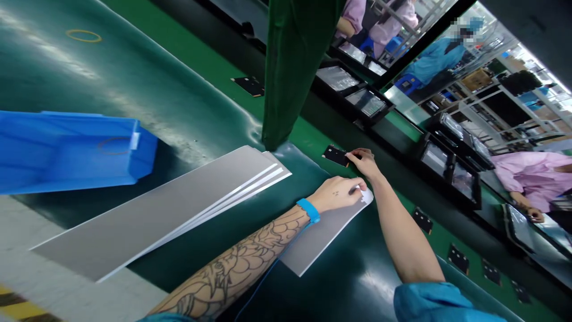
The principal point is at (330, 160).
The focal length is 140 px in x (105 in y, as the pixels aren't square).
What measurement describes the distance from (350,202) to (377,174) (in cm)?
13.0

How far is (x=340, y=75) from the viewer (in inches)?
24.65

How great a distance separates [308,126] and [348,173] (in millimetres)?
219

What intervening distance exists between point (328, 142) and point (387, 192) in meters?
0.254

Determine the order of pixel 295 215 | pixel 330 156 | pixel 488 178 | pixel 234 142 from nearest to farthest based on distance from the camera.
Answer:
pixel 295 215
pixel 234 142
pixel 330 156
pixel 488 178

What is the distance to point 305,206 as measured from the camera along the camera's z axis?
0.279 m

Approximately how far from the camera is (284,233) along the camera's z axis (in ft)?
0.787

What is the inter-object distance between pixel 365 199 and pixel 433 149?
0.595m

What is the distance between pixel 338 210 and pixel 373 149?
0.339 meters

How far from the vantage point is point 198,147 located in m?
0.295

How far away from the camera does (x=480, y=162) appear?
793 mm

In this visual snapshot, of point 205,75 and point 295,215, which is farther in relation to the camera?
point 205,75

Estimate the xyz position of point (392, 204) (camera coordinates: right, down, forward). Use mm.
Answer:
(146, 139, 330)

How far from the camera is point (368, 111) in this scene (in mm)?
604

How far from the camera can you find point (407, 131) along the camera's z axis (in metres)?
0.710

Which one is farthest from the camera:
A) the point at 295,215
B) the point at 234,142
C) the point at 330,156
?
the point at 330,156

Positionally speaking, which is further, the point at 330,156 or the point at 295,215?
the point at 330,156

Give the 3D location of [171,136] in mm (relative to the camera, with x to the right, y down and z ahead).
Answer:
(-328, -63, 287)

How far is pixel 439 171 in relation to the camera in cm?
64.4

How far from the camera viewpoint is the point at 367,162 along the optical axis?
399mm

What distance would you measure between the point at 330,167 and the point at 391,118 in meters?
0.515

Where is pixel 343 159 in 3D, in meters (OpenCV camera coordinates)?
(0.043, -0.002, 0.441)
